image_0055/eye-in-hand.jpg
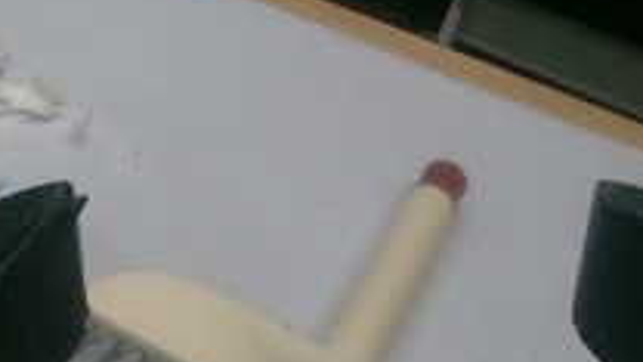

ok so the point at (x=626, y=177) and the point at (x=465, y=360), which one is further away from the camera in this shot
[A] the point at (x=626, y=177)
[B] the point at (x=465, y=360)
[A]
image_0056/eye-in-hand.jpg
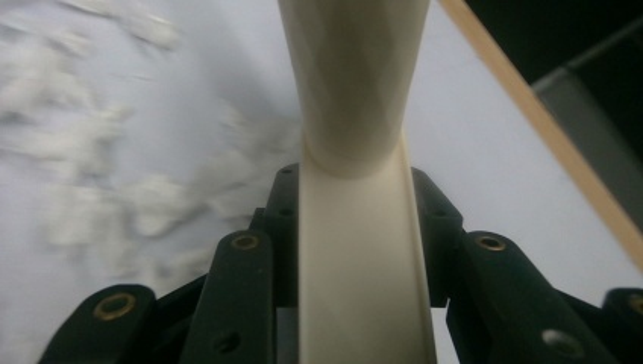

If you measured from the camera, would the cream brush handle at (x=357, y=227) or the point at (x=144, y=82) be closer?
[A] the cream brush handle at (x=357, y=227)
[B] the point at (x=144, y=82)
[A]
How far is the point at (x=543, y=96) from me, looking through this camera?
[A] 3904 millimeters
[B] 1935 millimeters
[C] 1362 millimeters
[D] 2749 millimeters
[C]
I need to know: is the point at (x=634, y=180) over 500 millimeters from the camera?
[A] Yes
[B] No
[A]
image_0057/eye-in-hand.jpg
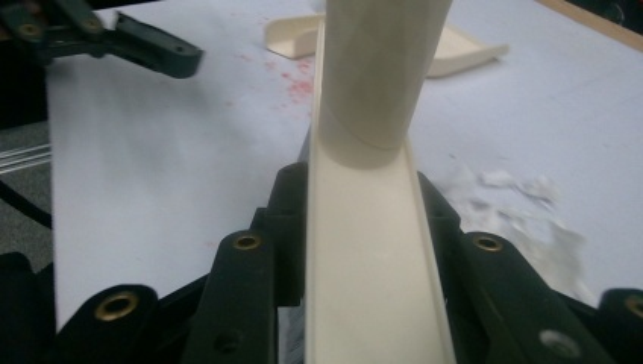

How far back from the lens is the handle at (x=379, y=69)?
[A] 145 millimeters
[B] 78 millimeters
[B]
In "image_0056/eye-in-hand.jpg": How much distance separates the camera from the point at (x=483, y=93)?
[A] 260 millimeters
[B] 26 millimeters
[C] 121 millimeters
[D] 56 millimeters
[A]
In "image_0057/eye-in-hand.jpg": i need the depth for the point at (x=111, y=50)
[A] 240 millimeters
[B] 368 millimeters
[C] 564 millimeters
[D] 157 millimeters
[D]
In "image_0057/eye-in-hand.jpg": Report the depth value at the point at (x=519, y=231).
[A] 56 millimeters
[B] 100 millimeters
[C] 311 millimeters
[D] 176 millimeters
[D]
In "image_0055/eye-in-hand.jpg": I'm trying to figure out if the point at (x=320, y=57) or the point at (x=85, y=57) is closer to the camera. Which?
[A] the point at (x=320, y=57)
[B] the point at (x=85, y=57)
[B]
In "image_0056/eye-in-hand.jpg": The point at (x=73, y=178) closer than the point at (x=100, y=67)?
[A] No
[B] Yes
[B]
